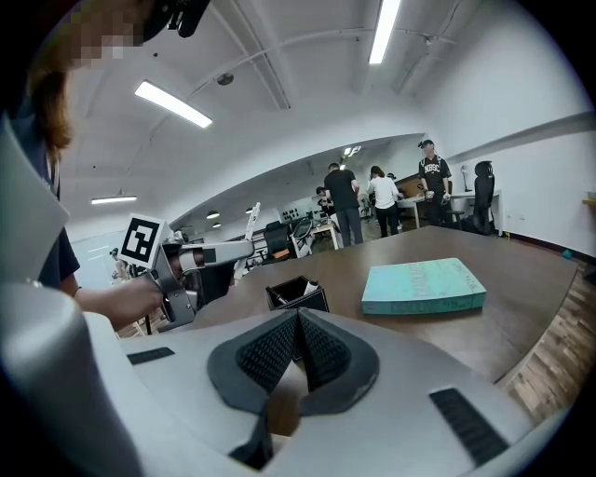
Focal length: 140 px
pixel 393,121 vs the book located at 424,287, which is further away
Return JSON.

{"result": "pixel 393,121"}

depth from camera for pixel 395,155
Give it in m. No need to be exact. Return JSON.

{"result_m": 3.7}

